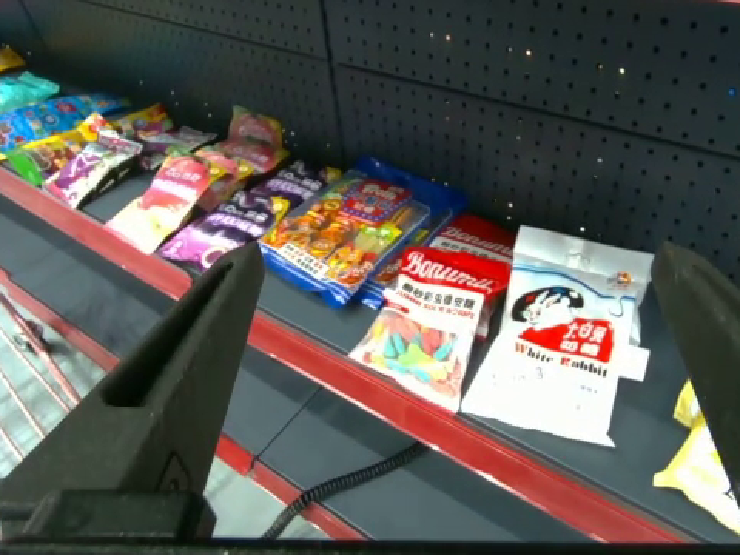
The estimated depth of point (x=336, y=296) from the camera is 56.6 cm.
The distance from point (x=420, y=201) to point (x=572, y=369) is 31.5 cm.
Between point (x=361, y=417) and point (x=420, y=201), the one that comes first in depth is point (x=420, y=201).
